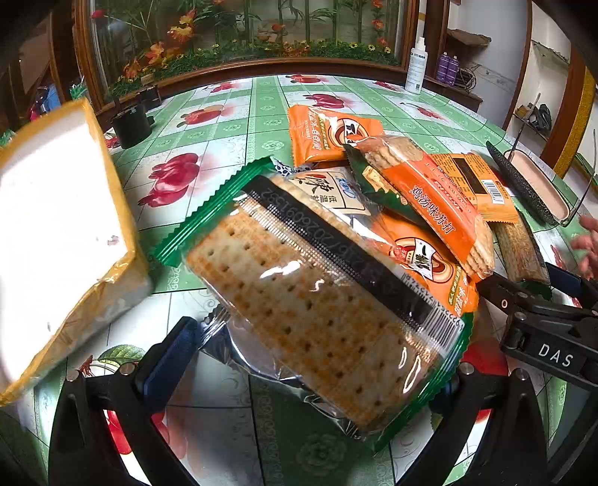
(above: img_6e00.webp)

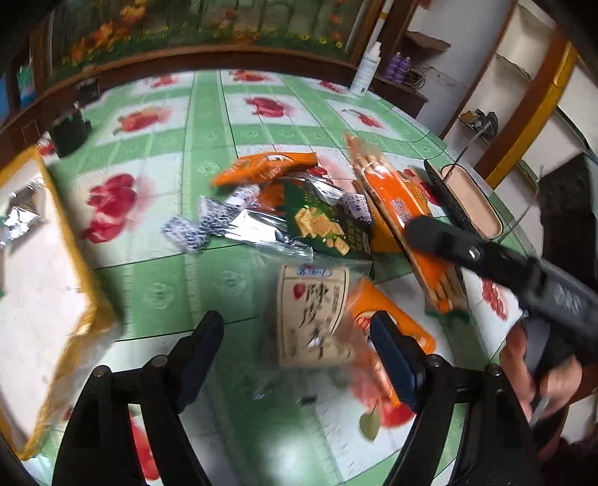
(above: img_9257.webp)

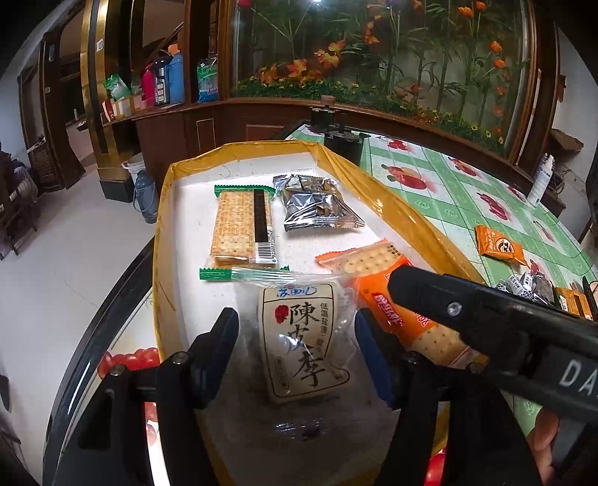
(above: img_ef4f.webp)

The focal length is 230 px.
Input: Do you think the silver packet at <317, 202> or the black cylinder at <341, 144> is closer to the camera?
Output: The silver packet
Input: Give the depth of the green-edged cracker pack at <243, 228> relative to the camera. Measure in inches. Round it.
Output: 7 in
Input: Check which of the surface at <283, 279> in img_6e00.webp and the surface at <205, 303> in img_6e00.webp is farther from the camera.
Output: The surface at <205, 303> in img_6e00.webp
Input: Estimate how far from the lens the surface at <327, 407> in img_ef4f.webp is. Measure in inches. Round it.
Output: 4 in
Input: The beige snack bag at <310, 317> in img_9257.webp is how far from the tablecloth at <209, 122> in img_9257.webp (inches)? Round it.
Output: 11 in
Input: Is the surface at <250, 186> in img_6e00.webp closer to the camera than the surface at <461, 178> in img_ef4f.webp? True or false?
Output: True
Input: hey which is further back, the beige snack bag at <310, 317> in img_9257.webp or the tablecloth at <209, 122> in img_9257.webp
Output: The tablecloth
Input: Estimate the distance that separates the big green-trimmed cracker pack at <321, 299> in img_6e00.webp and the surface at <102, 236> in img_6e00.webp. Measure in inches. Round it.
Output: 5 in
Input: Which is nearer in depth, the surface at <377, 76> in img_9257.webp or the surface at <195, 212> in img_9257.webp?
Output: The surface at <195, 212> in img_9257.webp
